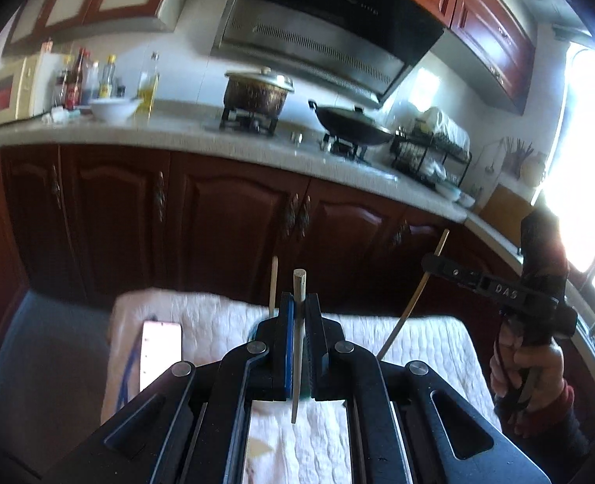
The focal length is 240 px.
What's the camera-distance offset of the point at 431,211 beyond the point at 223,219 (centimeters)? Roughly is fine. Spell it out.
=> sixteen centimetres
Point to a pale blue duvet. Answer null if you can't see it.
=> null
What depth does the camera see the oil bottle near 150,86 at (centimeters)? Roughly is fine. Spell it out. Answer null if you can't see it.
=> sixty-five centimetres
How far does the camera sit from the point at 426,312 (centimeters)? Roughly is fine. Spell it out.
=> one hundred five centimetres
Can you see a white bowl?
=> yep
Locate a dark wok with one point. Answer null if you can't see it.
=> 353,124
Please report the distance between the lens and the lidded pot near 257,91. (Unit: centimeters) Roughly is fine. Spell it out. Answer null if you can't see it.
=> sixty-three centimetres
